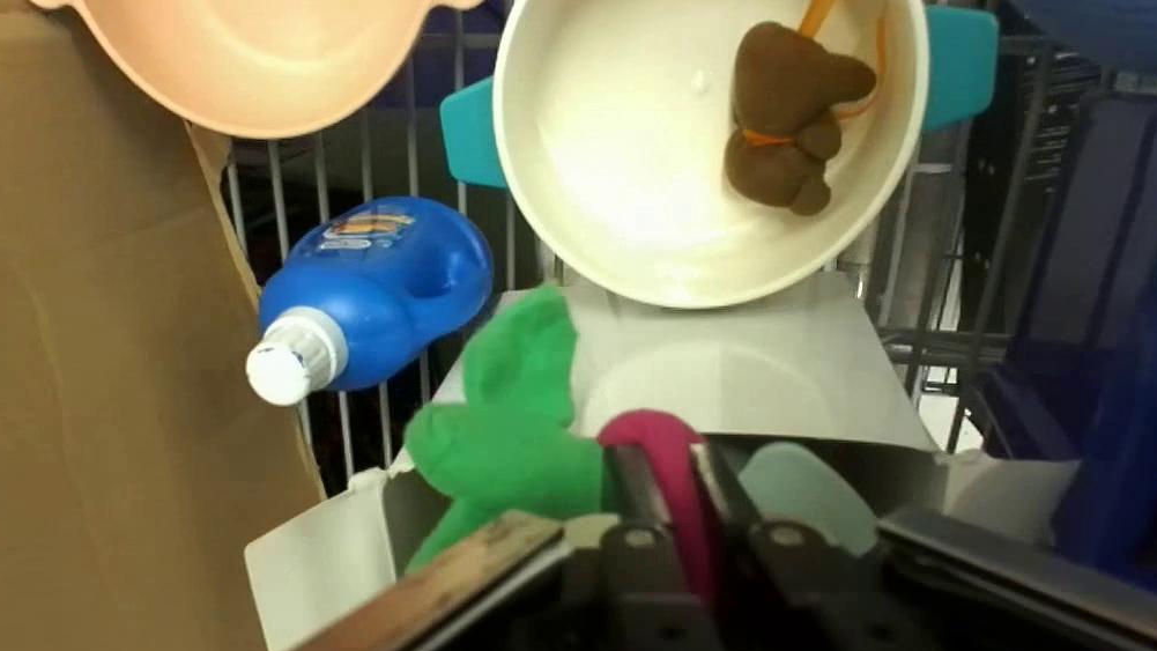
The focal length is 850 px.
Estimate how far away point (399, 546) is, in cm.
25.1
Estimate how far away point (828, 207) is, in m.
0.279
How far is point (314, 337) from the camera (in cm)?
24.9
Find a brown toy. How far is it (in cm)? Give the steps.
Location: (799, 79)
Edge pixels: (733, 99), (840, 142)
Span in pixels = sqrt((840 - 733)^2 + (142 - 99)^2) = 115 px
Real span ≈ 3.9 cm
Distance from the camera = focal length * real span / span in pixels = 850 * 3.9 / 115 = 28.8 cm
